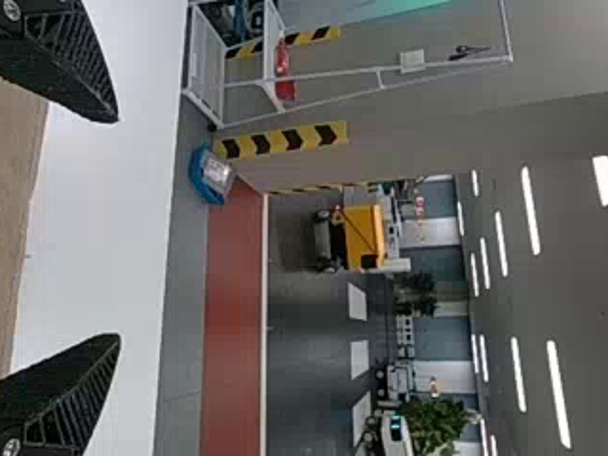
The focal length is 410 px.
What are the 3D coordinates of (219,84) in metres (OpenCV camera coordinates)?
(-0.502, -0.848, 2.405)

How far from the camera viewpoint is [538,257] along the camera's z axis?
591.3cm

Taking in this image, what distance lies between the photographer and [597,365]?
4185mm

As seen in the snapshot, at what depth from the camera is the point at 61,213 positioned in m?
0.375

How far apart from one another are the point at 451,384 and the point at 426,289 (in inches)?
126.87

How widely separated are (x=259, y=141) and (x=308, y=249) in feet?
7.772

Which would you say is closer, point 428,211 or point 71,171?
point 71,171

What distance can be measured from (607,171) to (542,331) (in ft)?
10.832

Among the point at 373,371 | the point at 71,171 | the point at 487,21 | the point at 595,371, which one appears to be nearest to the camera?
the point at 71,171

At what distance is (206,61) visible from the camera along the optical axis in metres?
2.268

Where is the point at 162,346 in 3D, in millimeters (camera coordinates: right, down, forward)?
(-642, 537, 1832)

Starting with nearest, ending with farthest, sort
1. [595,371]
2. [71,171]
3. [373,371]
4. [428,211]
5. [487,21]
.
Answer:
[71,171], [487,21], [595,371], [373,371], [428,211]

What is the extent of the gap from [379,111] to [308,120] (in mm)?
380

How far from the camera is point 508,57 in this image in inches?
71.09

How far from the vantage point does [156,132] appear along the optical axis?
52.8cm

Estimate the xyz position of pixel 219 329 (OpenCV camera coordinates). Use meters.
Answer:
(-0.500, 0.597, 2.403)

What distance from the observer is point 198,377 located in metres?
2.115

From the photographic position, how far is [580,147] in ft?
7.930

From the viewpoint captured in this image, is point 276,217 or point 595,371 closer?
point 276,217

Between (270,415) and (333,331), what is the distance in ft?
7.673

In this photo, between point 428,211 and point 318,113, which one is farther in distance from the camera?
point 428,211

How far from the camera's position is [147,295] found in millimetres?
483

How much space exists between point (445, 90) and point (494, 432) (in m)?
10.976
